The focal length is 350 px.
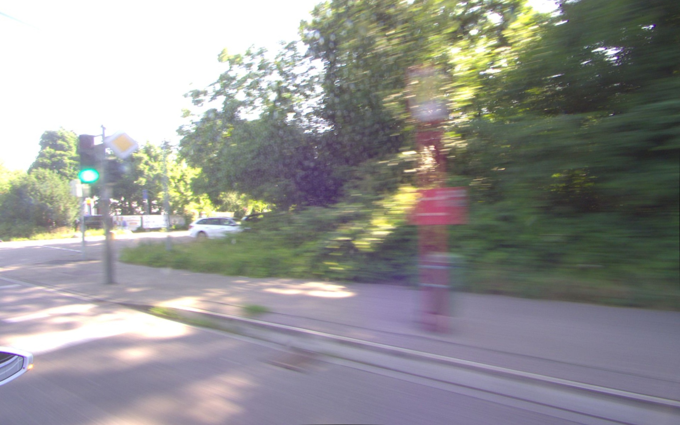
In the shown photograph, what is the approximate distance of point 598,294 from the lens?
5.43 metres

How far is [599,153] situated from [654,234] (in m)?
1.74

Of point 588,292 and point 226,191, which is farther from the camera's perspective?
point 226,191

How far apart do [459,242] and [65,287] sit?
9088 millimetres

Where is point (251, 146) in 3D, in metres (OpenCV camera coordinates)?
(-4.41, -3.44, 17.24)

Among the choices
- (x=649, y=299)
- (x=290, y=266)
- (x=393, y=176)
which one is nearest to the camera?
(x=649, y=299)

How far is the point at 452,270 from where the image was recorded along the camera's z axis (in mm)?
4121

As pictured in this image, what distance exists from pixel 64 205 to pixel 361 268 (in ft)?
96.6

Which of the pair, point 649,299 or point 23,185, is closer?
point 649,299

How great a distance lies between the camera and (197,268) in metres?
10.4

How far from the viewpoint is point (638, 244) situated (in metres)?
6.47

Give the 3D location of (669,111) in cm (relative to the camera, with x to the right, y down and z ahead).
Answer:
(571, -179, 602)

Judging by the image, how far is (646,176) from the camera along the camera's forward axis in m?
6.13

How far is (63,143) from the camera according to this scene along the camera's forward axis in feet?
107

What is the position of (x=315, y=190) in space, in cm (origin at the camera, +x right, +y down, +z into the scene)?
(-153, -167, 2145)

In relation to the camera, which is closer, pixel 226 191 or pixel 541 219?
pixel 541 219

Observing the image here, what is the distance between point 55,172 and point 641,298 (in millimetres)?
35632

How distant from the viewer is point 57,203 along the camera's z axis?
87.5ft

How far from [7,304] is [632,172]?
12140 mm

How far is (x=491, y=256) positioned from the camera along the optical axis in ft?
22.2

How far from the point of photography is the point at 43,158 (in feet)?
101

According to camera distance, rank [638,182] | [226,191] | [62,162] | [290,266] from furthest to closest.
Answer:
[62,162] → [226,191] → [290,266] → [638,182]

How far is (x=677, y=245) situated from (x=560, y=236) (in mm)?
1551
